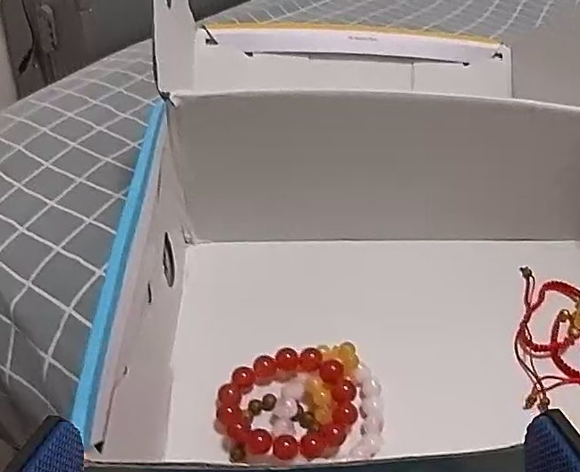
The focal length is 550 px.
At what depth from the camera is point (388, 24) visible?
2.903ft

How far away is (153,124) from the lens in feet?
0.966

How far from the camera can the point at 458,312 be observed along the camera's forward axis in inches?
13.85

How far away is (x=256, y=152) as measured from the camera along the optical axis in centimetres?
35.1

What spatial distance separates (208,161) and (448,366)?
19.9 cm

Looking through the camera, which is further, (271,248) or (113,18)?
(113,18)

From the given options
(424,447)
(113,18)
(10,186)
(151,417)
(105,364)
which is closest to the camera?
(105,364)

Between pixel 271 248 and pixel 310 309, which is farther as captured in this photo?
pixel 271 248

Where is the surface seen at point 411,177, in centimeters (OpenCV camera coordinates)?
(8.3, -4.1, 36.9)

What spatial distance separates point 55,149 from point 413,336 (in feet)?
1.231

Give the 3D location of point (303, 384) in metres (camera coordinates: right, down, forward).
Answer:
(0.007, 0.081, 0.292)

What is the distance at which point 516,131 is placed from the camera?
1.141 feet

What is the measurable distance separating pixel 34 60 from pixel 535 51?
2.581 feet

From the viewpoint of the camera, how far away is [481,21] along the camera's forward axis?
36.80 inches

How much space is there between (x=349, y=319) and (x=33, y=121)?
407 millimetres

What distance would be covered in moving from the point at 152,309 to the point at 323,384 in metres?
0.100

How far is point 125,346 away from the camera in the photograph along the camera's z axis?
8.40 inches

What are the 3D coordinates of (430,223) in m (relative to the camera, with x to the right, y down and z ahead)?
(0.103, -0.010, 0.395)

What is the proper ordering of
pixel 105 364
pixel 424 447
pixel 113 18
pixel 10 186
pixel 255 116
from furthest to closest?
pixel 113 18
pixel 10 186
pixel 255 116
pixel 424 447
pixel 105 364

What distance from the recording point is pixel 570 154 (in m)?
0.357

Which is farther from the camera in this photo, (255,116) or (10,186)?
(10,186)

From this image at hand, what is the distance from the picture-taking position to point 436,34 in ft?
1.839

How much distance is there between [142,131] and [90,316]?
0.240m
